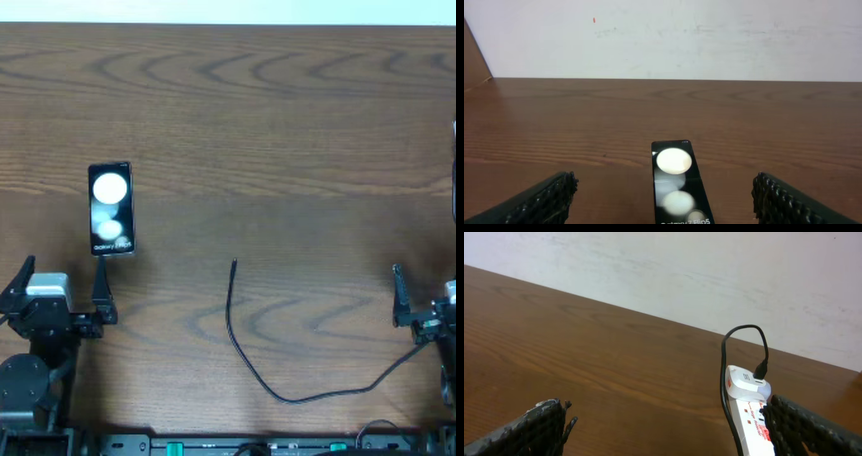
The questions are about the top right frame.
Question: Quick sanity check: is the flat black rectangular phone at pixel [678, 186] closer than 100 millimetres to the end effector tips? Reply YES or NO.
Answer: NO

